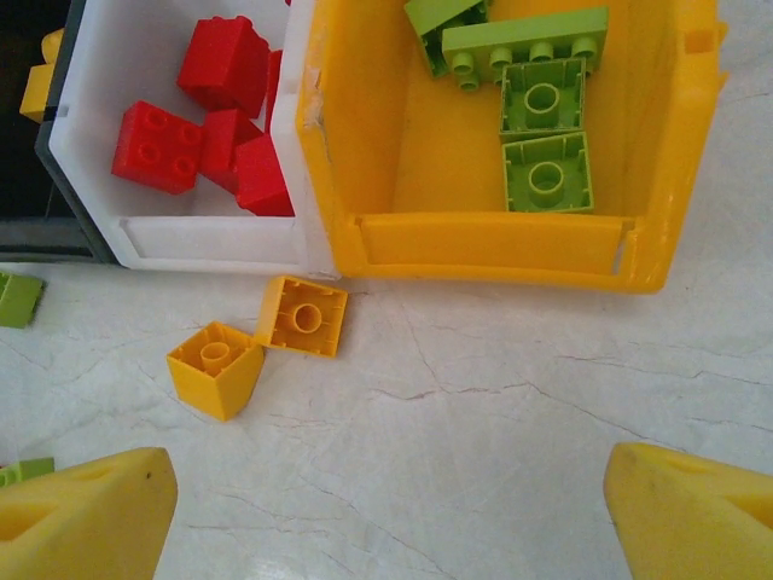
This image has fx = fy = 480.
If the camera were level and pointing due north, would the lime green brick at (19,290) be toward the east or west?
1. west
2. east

1

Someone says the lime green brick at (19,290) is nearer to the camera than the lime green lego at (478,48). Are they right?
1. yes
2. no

2

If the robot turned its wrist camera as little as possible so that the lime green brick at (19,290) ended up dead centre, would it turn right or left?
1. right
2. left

2

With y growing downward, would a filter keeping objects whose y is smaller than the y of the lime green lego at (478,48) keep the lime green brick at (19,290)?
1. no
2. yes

1

